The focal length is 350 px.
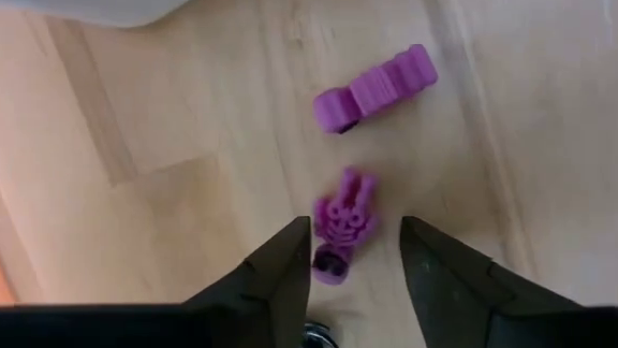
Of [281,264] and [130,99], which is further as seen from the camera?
[130,99]

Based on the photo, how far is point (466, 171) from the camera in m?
0.100

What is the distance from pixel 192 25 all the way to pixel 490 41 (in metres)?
0.087

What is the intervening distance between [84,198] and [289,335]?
0.093 meters

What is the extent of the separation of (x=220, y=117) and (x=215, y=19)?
0.095 feet

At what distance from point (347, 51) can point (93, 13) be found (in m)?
0.068

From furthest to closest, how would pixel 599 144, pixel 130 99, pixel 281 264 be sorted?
pixel 130 99
pixel 599 144
pixel 281 264

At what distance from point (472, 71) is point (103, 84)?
11.4 cm

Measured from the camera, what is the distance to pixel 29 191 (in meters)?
0.127

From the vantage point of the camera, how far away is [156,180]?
0.386 feet

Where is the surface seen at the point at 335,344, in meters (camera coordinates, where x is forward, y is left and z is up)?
(0.116, -0.009, -0.057)

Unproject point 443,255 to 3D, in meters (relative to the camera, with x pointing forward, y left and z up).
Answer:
(0.077, -0.031, -0.018)

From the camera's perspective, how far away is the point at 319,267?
105mm

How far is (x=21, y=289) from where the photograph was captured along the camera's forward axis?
13.5cm

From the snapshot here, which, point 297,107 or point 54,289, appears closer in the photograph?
point 297,107

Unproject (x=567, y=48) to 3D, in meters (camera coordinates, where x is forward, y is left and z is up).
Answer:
(0.090, -0.070, 0.034)

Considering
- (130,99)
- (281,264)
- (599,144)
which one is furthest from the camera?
(130,99)

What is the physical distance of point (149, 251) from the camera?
123 mm

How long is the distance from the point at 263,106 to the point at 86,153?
0.211 ft

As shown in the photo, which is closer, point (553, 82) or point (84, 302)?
point (553, 82)

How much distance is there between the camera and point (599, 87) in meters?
0.090

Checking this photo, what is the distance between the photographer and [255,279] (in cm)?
6.7

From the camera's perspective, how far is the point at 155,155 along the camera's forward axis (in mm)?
116
